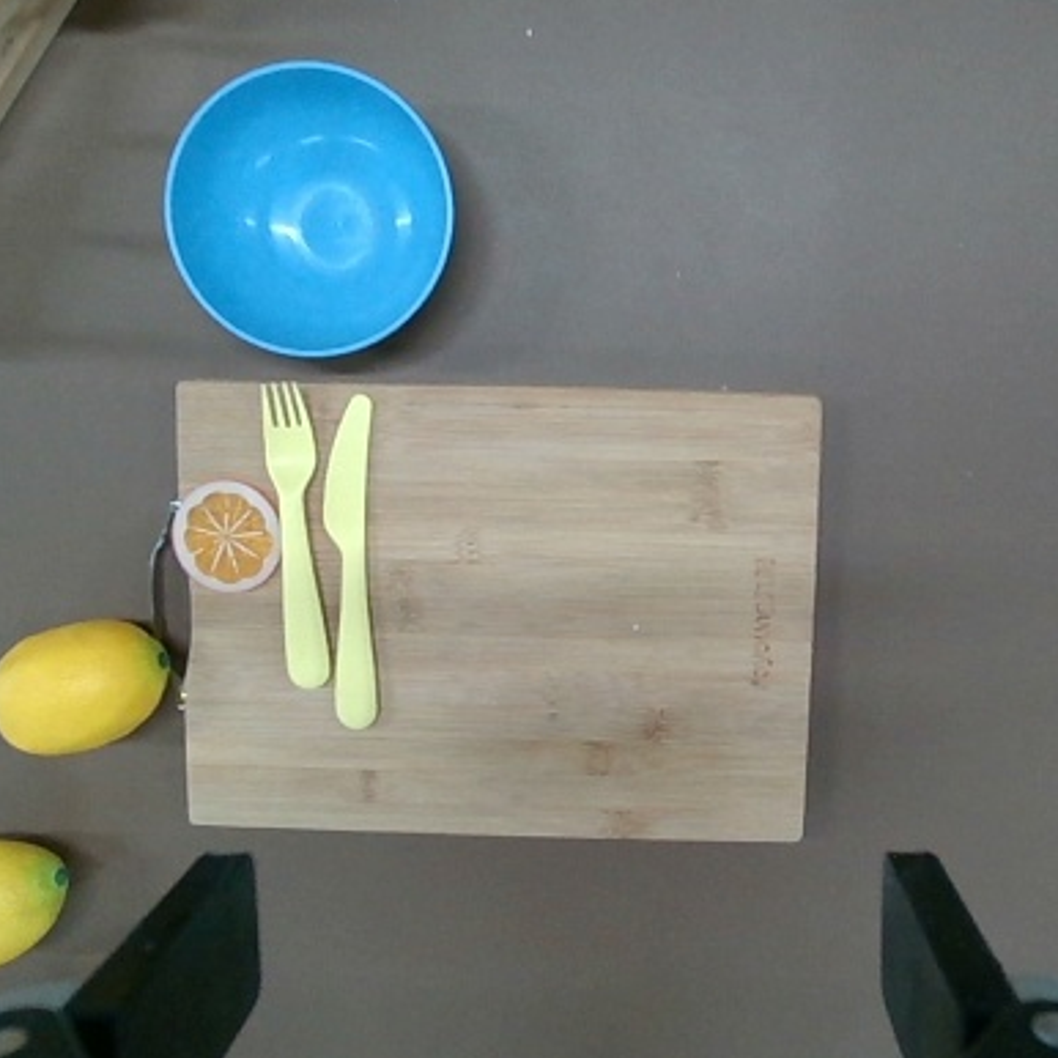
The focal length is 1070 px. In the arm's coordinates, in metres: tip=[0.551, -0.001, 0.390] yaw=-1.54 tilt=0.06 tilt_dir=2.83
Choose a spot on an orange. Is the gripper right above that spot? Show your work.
Orange: pixel (226, 524)
Going straight down, the gripper lands at: (633, 491)
Gap right in the picture ≈ -0.208 m
Gap up in the picture ≈ -0.013 m
Picture right, in the arm's axes = (cos(yaw), sin(yaw)) = (cos(-1.54), sin(-1.54)) = (0.031, -1.000)
Picture up, in the arm's axes = (-sin(yaw), cos(yaw)) = (1.000, 0.031)
Move = gap right × picture right + gap up × picture up = -0.208 × (0.031, -1.000) + (-0.013) × (1.000, 0.031) = (-0.019, 0.208) m
New position = tip + move = (0.551, -0.001) + (-0.019, 0.208) = (0.532, 0.207) m
Length of the move = √((-0.019)² + 0.208²) = 0.209 m
Lined up (within 0.02 m)? 0.209 ≥ 0.02, so no
